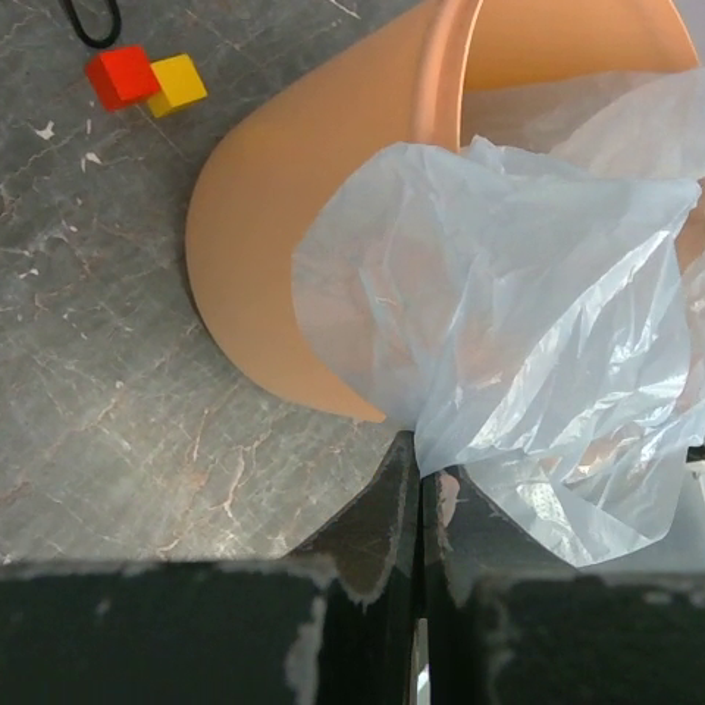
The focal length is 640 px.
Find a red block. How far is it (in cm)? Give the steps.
Location: (119, 69)
Edge pixels: (96, 89), (149, 63)
Apparent span = sqrt((149 - 96)**2 + (89 - 63)**2) = 59 px
Actual span ~ 3.2 cm
Depth = focal length * actual span / apparent span = 640 * 3.2 / 59 = 34.7 cm
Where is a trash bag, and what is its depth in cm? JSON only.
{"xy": [526, 294], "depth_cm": 15.3}
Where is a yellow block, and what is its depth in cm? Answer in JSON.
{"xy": [175, 72], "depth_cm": 36.2}
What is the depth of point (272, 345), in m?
0.340
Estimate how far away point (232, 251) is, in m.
0.331
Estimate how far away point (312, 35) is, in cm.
45.7
